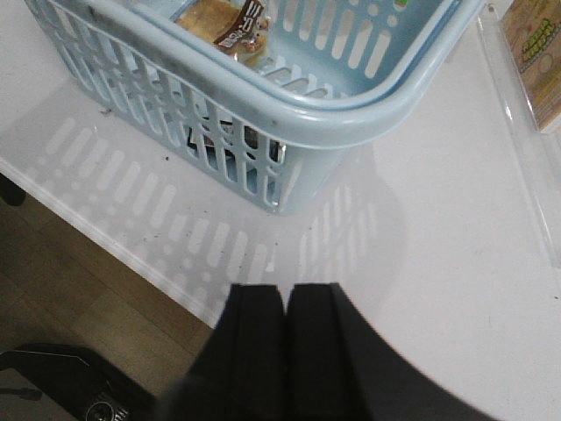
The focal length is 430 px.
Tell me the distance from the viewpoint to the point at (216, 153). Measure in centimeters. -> approx. 33.0 centimeters
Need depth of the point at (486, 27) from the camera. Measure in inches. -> approx. 19.9 inches
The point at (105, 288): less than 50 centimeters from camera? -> no
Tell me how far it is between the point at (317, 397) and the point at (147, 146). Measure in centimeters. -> approx. 35.4 centimeters
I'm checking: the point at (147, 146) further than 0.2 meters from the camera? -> yes
